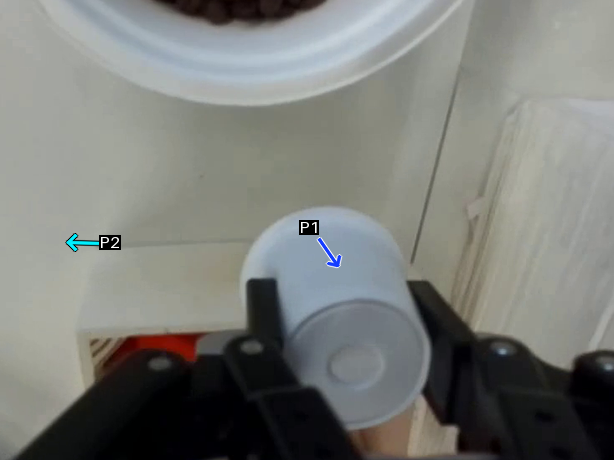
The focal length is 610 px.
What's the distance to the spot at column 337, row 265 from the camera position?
Roughly 15.7 cm from the viewpoint.

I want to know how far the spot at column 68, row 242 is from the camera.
25.1 cm, roughly.

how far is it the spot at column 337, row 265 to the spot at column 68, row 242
It comes to 14.4 cm.

